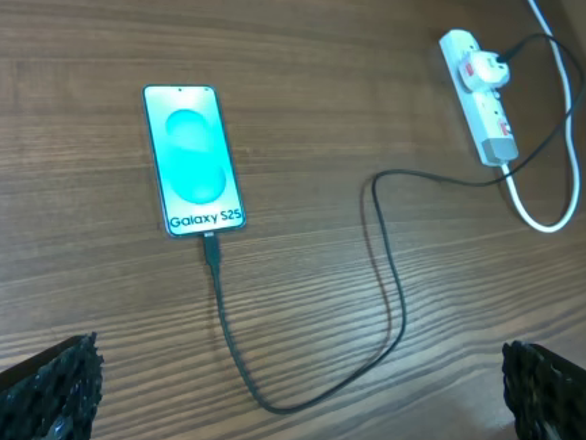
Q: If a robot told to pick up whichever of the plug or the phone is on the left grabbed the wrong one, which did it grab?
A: The plug
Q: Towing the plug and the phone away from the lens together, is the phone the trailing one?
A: Yes
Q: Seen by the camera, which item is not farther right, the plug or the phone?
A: The phone
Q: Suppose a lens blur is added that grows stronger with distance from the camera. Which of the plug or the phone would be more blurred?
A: The plug
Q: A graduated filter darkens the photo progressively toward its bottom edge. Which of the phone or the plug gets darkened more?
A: The phone
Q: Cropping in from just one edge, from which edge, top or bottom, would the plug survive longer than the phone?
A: Bottom
